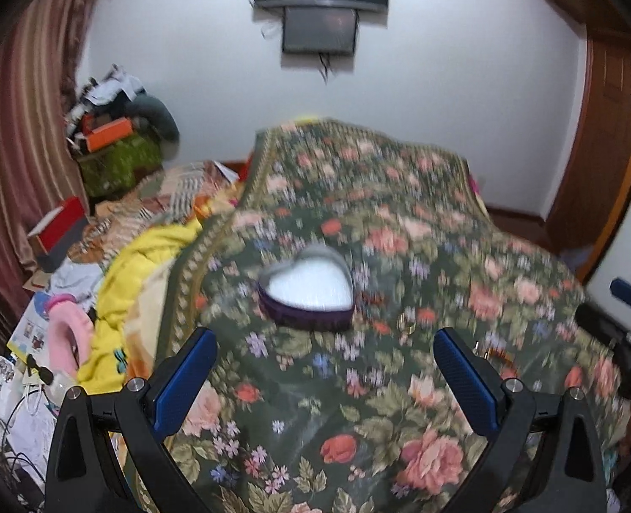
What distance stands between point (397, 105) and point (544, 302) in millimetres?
1466

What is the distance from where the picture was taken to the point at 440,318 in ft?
0.902

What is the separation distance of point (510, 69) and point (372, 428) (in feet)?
6.766

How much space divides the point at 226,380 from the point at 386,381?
0.476ft

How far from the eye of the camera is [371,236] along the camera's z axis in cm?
34.4

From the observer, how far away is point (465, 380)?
75 millimetres

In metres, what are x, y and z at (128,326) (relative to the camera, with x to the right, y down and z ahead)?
(-0.248, 0.092, 0.270)

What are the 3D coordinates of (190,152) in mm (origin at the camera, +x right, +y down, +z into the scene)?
(-839, -695, 1500)

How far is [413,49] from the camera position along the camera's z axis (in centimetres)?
107.0

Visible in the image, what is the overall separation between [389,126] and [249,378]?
1.590m

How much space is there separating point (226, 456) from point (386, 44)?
170.8 cm

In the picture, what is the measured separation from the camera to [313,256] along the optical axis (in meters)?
0.300

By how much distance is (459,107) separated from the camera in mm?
1270

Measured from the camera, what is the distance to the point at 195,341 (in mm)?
95

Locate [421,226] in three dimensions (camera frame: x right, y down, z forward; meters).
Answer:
(0.168, -0.048, 0.387)

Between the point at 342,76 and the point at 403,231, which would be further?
the point at 342,76

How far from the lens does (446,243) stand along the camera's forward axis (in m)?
0.342

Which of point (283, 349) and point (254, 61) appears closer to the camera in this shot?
point (283, 349)

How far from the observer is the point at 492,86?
1127 millimetres

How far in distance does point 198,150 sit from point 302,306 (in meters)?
1.652

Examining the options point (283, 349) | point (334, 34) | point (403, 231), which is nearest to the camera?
point (283, 349)

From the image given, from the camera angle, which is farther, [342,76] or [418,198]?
[342,76]

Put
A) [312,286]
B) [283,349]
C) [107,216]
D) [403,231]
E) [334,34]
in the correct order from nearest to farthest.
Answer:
[283,349] → [312,286] → [403,231] → [107,216] → [334,34]
